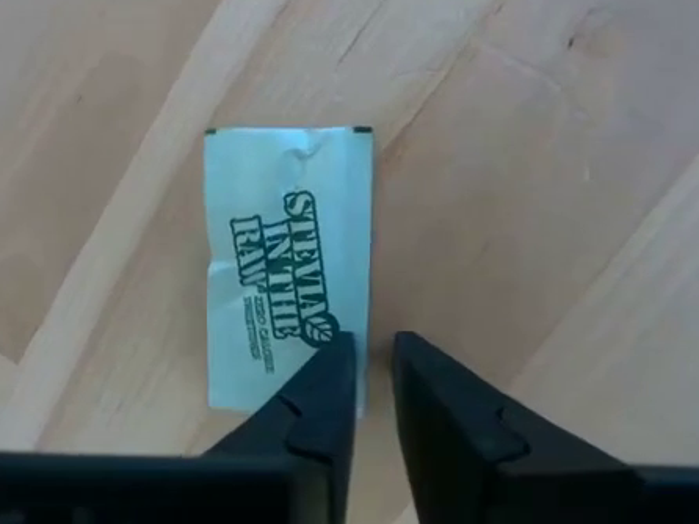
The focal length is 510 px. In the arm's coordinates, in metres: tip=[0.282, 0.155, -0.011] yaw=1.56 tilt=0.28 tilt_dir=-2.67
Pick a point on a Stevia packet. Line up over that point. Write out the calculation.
Stevia packet: at (282, 262)
Spot straight below the gripper: (359, 356)
Error right in the picture ~ -0.014 m
Error up in the picture ~ 0.021 m
Picture right, in the arm's axes = (cos(yaw), sin(yaw)) = (cos(1.56), sin(1.56)) = (0.011, 1.000)
Picture up, in the arm's axes = (-sin(yaw), cos(yaw)) = (-1.000, 0.011)
Move = error right * picture right + error up * picture up = -0.014 * (0.011, 1.000) + 0.021 * (-1.000, 0.011) = (-0.021, -0.014) m
Goal = tip + move = (0.282, 0.155) + (-0.021, -0.014) = (0.261, 0.141) m
Length of the move = sqrt((-0.021)**2 + (-0.014)**2) = 0.025 m
Lined up already (within 0.02 m)? 0.025 >= 0.02, so no
